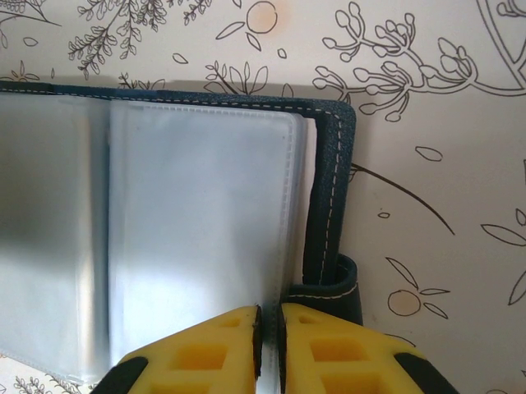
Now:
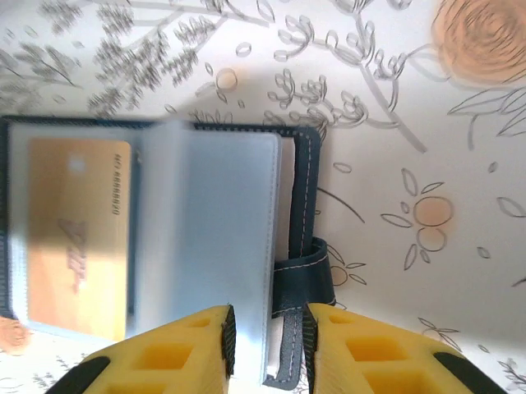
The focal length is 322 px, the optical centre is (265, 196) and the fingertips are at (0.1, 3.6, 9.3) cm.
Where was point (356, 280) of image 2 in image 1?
[433, 311]
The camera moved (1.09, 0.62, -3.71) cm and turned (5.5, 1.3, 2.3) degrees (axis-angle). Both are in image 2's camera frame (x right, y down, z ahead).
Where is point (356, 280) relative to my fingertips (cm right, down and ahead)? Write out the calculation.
Match in image 1: (433, 311)
Lens distortion: small
Corrected for the turn = (433, 311) rotated by (-5.5, -1.3, -2.3) degrees = (435, 339)
Shift in x = 435 − 356 = 79 px
Pixels from centre = 435 − 265 = 170 px
Depth = (focal length × move right − pixels from centre × move ahead) / shift = (322 × 1.09 − 170 × (-3.71)) / 79 = (350.98 − (-630.7)) / 79 = 981.68 / 79 = 12.4 cm
Right of the camera = (x − centre x) × depth / focal length = (356 − 265) × 12.4 / 322 = 3.5 cm
Down from the camera = (y − centre y) × depth / focal length = (280 − 196) × 12.4 / 322 = 3.2 cm
Offset = (right, down, depth) − fingertips = (3.5, 3.2, 12.4) − (0.1, 3.6, 9.3) = (3.4, -0.4, 3.1) cm
Between the fingers? no
